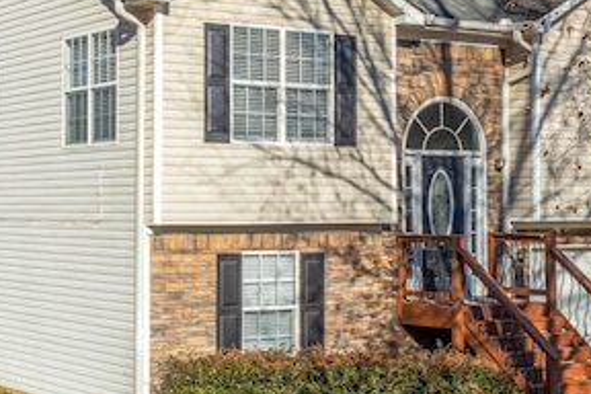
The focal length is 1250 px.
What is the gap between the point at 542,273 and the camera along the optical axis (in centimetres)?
1815

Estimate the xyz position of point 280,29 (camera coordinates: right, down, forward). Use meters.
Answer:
(-0.19, -2.04, 15.17)

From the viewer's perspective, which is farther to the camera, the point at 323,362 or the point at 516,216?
the point at 516,216

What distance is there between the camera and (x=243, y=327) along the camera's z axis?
1527 cm

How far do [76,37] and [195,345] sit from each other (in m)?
4.30

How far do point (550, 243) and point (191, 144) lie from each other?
5.03 m

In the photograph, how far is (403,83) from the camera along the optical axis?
55.4 ft

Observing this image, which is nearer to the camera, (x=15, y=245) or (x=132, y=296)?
(x=132, y=296)

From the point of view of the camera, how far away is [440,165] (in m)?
17.6

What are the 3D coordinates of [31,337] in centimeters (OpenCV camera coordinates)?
(-360, 192, 1714)

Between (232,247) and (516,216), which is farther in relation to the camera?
(516,216)

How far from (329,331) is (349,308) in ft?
1.43

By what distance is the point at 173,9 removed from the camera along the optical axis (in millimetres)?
14399

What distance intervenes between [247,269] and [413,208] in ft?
10.1

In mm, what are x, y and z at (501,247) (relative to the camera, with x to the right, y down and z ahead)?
(2932, 707, 17996)

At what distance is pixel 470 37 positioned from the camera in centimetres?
1759

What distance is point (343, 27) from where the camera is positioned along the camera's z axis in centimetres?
1577

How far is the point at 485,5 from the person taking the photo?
717 inches

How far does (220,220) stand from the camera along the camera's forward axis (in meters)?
14.7

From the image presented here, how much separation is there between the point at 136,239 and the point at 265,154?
6.07 ft

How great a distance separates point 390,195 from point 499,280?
276cm
